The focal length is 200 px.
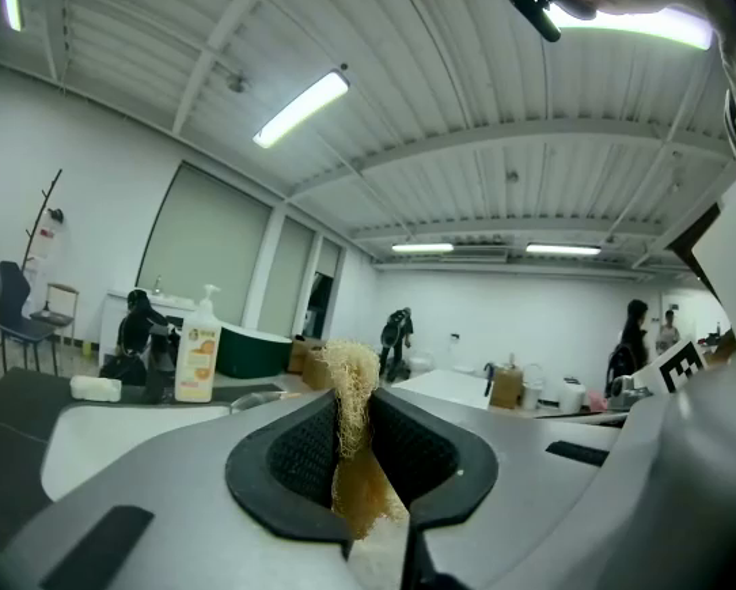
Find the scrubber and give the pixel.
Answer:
(352, 431)

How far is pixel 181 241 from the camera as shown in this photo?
2.059m

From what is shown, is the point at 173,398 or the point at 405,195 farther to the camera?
the point at 405,195

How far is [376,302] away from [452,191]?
347.2cm

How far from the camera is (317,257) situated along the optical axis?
3.933 m

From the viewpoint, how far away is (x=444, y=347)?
14.411ft

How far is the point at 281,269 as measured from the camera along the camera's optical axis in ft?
11.348

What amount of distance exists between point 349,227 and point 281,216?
5.081ft

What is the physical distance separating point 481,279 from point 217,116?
5.261 metres

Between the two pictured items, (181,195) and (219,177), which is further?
(219,177)

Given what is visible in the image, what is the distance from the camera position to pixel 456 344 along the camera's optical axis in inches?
168.30

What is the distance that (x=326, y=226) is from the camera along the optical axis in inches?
159.89

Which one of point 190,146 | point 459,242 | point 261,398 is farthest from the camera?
point 459,242

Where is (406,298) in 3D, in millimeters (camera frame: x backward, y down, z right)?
(-5088, 86, 963)

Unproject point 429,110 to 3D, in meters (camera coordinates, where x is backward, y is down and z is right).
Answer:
(-1.458, -1.664, 0.590)

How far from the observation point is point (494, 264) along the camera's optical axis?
3886 mm

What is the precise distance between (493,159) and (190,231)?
3.851 meters

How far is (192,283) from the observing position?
7.336 feet
